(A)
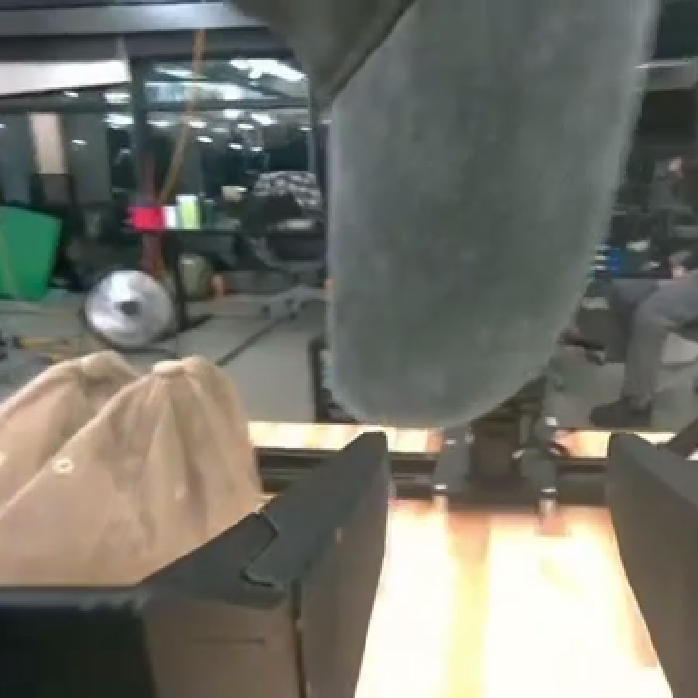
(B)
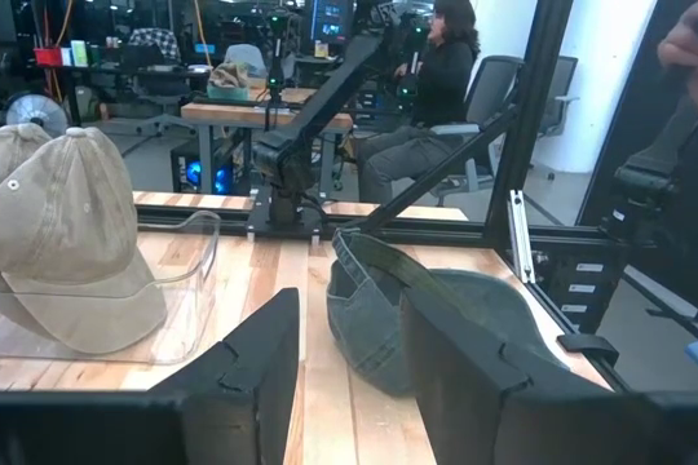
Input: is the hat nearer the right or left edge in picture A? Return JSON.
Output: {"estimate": "left"}
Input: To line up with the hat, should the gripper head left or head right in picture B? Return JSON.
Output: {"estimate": "left"}
